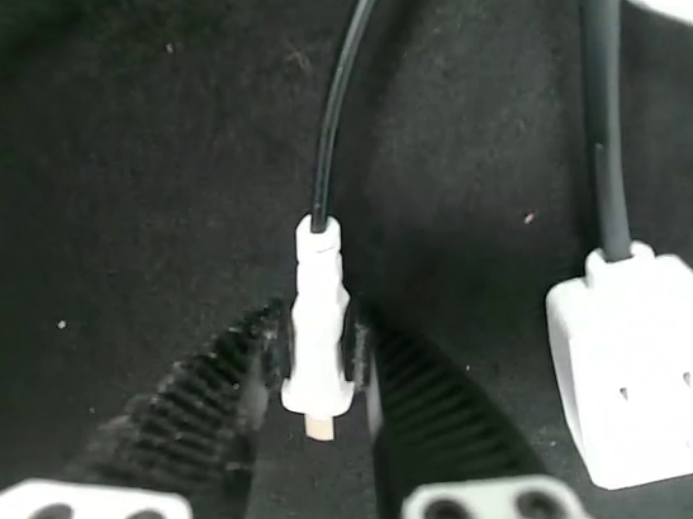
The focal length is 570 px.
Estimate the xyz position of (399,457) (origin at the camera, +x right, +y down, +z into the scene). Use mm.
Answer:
(8, 30, 87)

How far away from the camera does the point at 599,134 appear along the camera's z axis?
0.100m

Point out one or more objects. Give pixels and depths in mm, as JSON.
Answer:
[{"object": "plug", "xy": [317, 371], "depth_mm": 123}]

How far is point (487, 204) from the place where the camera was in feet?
0.380

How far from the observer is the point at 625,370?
0.373ft

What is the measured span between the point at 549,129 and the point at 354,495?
11.3 centimetres

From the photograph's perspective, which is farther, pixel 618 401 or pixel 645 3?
pixel 618 401

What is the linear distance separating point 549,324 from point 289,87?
0.251 feet

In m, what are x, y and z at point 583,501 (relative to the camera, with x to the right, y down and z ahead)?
(0.065, 0.067, 0.163)

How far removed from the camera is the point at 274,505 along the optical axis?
169 mm

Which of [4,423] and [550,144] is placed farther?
[4,423]

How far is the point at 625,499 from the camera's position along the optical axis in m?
0.162

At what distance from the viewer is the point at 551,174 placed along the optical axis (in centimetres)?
11.2

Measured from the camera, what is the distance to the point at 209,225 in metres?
0.120

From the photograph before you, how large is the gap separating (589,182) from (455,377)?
0.150 feet

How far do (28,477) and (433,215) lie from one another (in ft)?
0.451

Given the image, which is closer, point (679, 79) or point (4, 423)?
point (679, 79)

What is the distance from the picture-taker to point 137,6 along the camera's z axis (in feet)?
0.320
